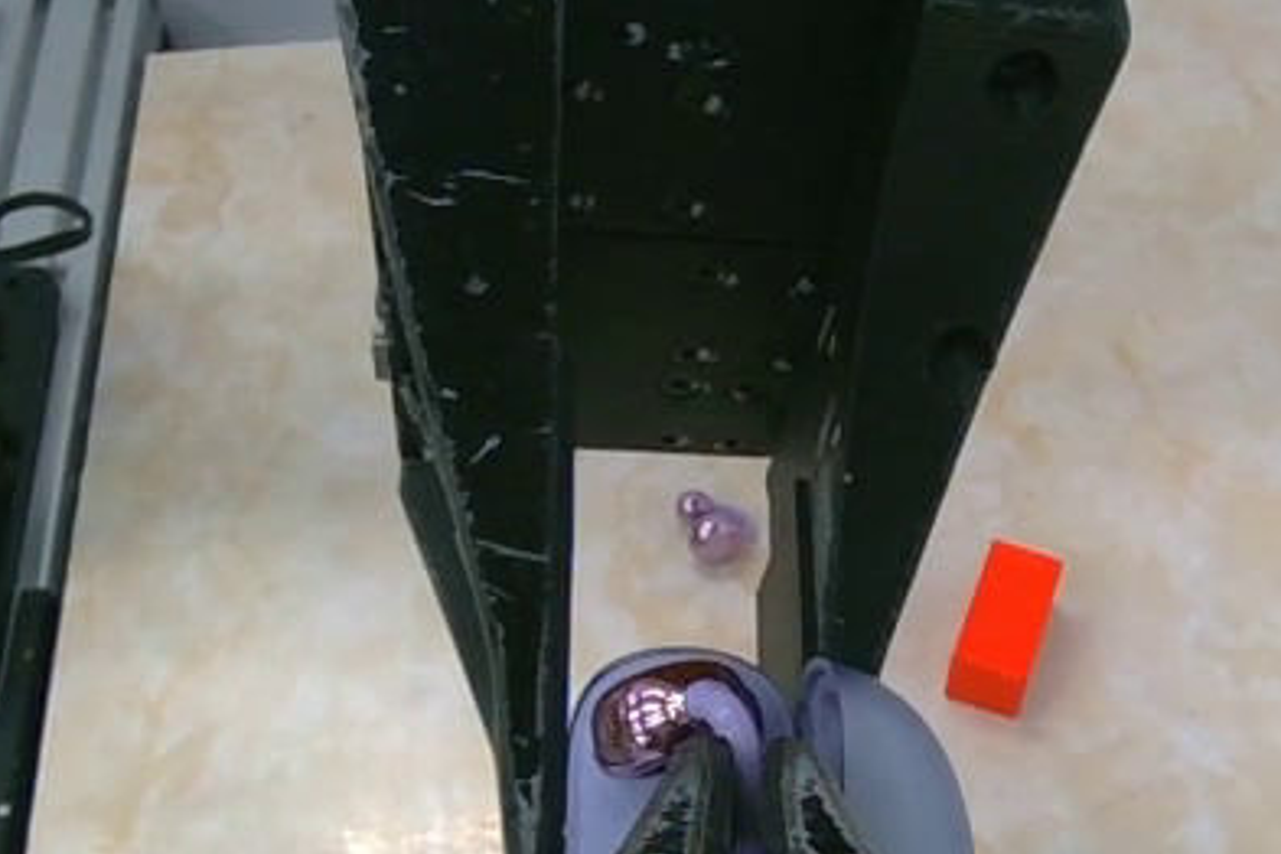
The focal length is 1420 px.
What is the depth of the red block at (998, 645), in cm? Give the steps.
Actual span ≈ 5.4 cm
Endpoints: (979, 704), (1030, 549)
Apparent span = sqrt((1030 - 979)^2 + (704 - 549)^2) = 163 px
Depth = focal length * actual span / apparent span = 1420 * 5.4 / 163 = 47.0 cm
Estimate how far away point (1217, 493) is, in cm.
51.5
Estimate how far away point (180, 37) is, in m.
0.704
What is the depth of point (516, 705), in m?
0.168
